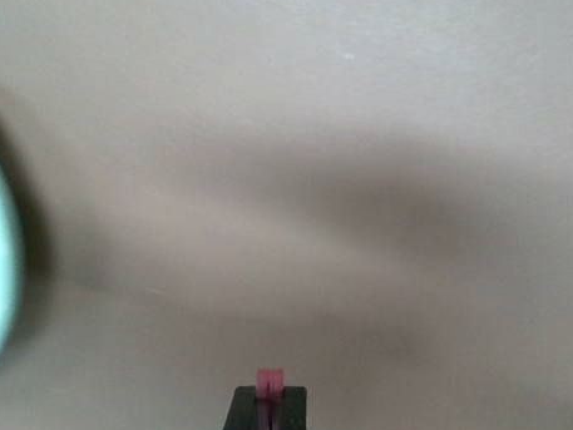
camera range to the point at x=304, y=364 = 24.2 centimeters
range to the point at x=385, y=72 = 20.3 centimeters
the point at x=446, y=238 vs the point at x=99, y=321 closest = The point at x=446, y=238
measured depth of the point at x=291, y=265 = 23.1 centimeters
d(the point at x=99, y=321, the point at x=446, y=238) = 18.2 centimeters
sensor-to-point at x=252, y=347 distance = 24.5 centimeters
